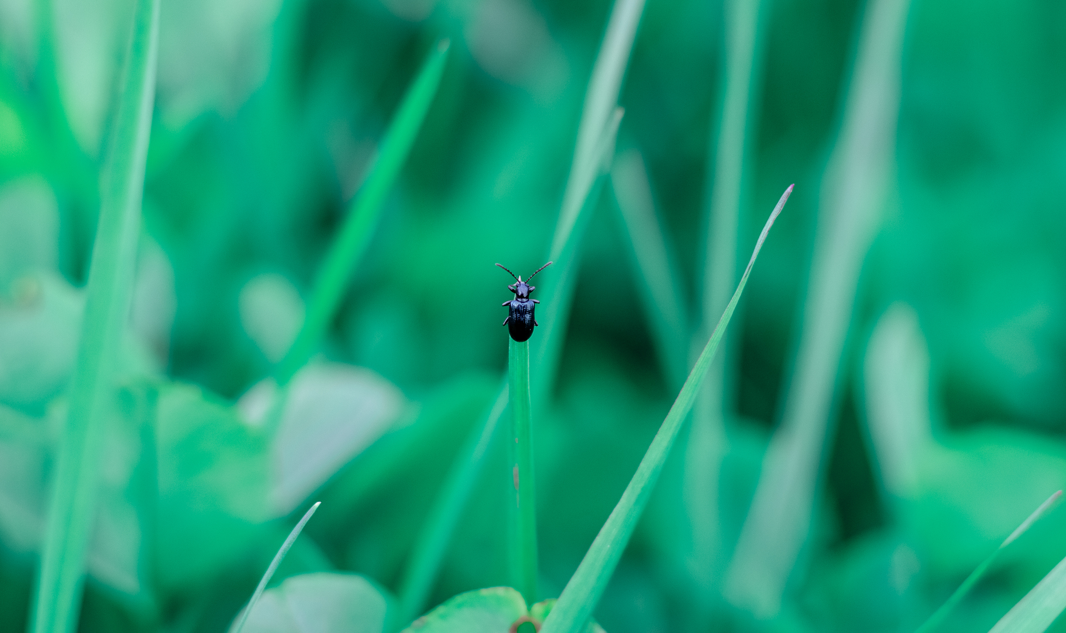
Input: Check if the black beetle is closer to camera than the spot at column 830, row 532. Reply YES or NO.
Output: YES
Input: The blurred grass stem at column 522, row 471 or the curved grass blade at column 366, row 212: which one is farther away from the camera?
Output: curved grass blade
Input: Taking depth into account, what's the distance between the curved grass blade at column 366, row 212 and the pale green leaf shape at column 486, row 613 in centimetres? Leave out the unit.
Output: 4.1
Input: I'd like to know which is nearer the camera: the spot at column 768, row 370 or the pale green leaf shape at column 486, row 613.
Output: pale green leaf shape at column 486, row 613
Input: Along the viewing direction, how far away is the spot at column 1057, row 268 in centimetres? Leave out the unit.
Output: 13.1
Input: Given 26 centimeters, is the spot at column 360, row 318 nearer the camera than that? Reply YES or NO.
Output: YES
Input: What is the Euclidean distance between the black beetle at column 521, row 307 and the blurred grass stem at column 522, row 471 in centimetres? Leave out the unit.
Output: 1.6
